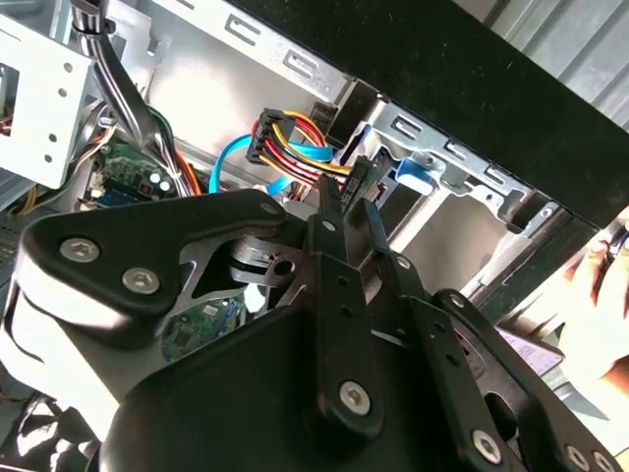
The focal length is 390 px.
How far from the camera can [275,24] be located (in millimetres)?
126

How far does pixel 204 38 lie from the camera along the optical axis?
28.3 centimetres

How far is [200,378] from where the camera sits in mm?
63

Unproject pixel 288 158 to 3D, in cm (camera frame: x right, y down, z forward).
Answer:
(-1.1, -3.3, 17.1)

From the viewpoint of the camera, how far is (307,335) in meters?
0.08

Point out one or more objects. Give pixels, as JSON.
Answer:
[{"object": "cable connector", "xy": [356, 181]}]

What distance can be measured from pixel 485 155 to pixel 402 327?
0.09m

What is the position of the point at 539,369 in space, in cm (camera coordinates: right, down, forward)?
(28.1, 16.9, 48.0)

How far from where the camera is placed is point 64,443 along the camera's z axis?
1.085 feet

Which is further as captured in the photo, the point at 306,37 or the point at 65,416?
the point at 65,416

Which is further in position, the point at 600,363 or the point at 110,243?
the point at 600,363

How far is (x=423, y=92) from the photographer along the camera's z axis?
13.8cm

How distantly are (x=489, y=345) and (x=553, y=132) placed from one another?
0.09m

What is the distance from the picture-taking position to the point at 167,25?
0.28 meters

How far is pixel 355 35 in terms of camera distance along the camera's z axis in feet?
0.42

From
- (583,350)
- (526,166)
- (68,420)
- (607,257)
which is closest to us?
(526,166)

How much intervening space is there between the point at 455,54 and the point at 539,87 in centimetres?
3.4

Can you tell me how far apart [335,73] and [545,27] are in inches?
9.19
